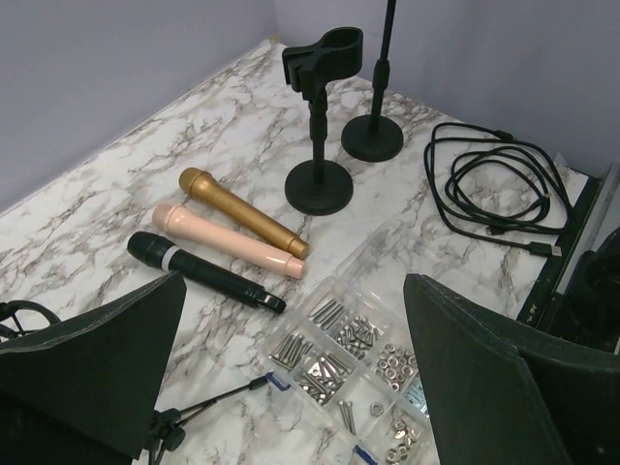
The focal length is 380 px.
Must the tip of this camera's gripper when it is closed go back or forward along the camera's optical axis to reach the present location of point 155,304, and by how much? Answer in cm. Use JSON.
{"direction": "back", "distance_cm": 2.9}

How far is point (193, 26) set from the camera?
0.717 m

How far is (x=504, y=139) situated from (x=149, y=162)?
630mm

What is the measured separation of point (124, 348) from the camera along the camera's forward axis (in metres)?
0.099

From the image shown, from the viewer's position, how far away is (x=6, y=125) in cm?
55.2

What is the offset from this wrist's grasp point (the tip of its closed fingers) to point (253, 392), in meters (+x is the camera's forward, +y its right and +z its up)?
(0.295, -0.063, -0.164)

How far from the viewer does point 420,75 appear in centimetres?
73.9

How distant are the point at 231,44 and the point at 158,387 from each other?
839mm

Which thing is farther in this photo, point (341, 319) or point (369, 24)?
point (369, 24)

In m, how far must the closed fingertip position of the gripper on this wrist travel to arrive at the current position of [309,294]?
0.367

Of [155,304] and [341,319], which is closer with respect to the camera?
[155,304]

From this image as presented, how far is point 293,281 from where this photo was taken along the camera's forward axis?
52.6 centimetres

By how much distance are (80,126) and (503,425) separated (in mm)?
747

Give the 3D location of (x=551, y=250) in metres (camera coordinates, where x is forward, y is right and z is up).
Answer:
(0.540, 0.343, -0.019)

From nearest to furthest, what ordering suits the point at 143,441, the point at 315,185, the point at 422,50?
1. the point at 143,441
2. the point at 315,185
3. the point at 422,50

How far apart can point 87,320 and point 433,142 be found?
0.655 metres

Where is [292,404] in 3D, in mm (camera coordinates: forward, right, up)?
(437, -24, -193)

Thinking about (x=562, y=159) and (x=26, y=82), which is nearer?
(x=26, y=82)

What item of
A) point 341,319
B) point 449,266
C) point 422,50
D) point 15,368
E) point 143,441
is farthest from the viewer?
point 422,50

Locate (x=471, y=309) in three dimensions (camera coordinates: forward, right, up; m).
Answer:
(0.103, 0.043, -0.020)

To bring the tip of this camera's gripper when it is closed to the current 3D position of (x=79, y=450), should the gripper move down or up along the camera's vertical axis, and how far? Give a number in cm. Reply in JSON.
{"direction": "down", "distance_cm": 2.7}

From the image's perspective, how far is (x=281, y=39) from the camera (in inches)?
35.75

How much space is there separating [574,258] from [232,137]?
58.3 centimetres

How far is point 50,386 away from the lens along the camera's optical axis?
0.234 ft

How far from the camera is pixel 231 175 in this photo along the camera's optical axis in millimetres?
638

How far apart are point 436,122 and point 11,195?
0.740m

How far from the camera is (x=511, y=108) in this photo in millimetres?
671
